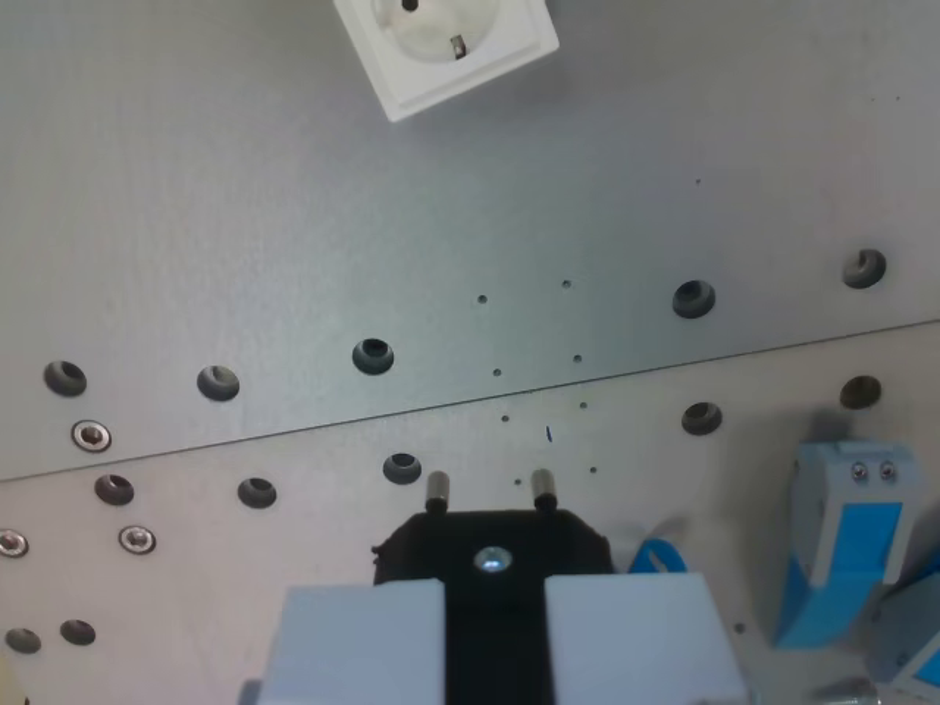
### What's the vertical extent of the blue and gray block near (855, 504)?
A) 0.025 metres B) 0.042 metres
B) 0.042 metres

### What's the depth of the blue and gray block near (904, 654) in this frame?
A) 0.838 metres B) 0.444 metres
B) 0.444 metres

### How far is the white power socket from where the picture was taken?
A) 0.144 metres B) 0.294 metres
B) 0.294 metres

